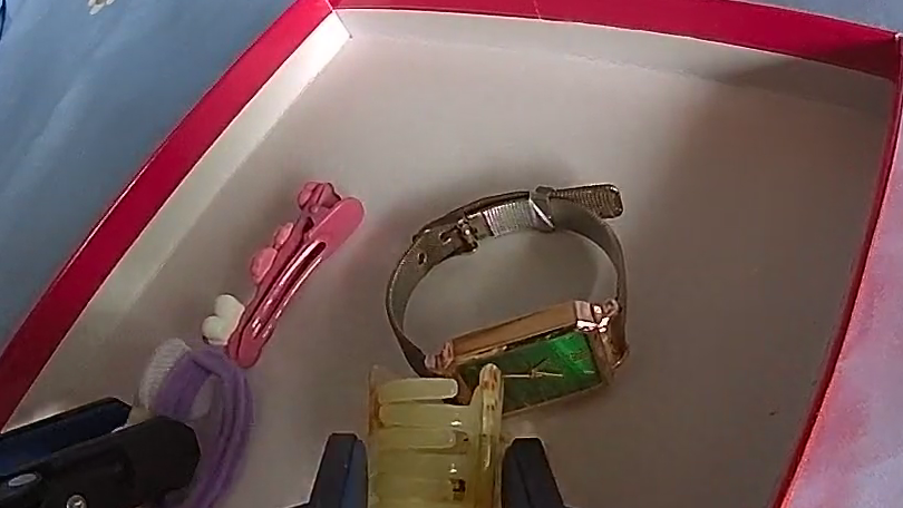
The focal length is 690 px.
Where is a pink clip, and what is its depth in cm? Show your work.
Pixel: (299, 245)
Opposite edges: (228, 342), (339, 194)
Size in the image = sqrt((339 - 228)^2 + (342 - 194)^2) = 185 px
Actual size: about 5.4 cm
Depth = focal length * actual size / size in the image = 690 * 5.4 / 185 = 20.1 cm
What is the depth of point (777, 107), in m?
0.159
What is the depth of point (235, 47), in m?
0.331
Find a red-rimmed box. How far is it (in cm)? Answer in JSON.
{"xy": [745, 125], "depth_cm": 16.1}
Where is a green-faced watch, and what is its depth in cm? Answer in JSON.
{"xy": [560, 351], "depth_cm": 13.3}
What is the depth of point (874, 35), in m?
0.134
